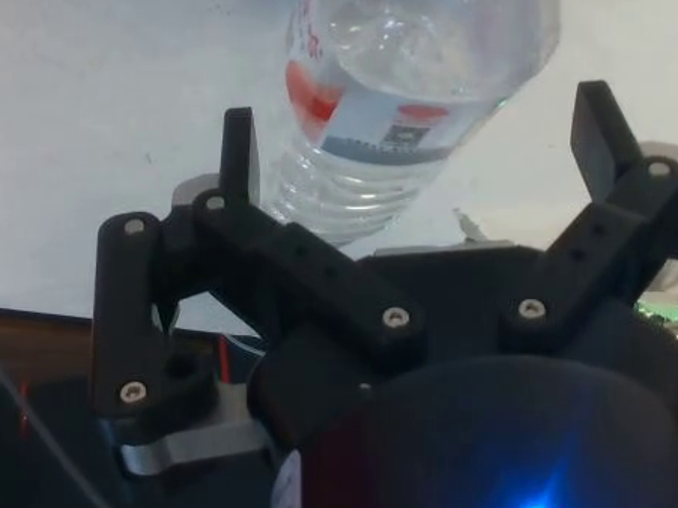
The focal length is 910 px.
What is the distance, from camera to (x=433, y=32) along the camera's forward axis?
0.719ft

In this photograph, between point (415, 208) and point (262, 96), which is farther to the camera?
point (415, 208)

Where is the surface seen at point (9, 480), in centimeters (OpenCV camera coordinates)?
(-52.1, 35.8, 144.7)

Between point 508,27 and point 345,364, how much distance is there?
0.373 feet

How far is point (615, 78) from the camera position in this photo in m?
0.399

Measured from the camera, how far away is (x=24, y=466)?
4.728ft

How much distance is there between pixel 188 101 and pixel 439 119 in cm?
15.3

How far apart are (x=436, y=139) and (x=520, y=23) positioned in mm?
49

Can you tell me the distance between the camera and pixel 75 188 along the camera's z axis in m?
0.458

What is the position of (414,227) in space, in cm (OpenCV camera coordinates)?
(5.0, -1.7, 60.6)

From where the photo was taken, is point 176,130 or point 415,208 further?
point 415,208

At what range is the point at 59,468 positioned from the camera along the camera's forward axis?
142.1 cm

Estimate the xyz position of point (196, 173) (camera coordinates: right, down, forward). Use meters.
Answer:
(-0.072, -0.040, 0.456)

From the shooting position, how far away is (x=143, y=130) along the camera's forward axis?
0.394m

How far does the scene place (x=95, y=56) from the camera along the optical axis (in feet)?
1.056

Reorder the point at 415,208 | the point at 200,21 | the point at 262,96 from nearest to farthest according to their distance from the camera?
the point at 200,21, the point at 262,96, the point at 415,208

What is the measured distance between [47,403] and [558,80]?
122.7 centimetres

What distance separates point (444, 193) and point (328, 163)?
266 mm

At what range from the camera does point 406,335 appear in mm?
133

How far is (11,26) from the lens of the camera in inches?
11.63

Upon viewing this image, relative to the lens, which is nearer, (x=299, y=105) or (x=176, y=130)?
(x=299, y=105)

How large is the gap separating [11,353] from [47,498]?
37.8 cm

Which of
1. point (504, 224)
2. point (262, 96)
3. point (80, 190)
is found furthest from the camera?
point (504, 224)
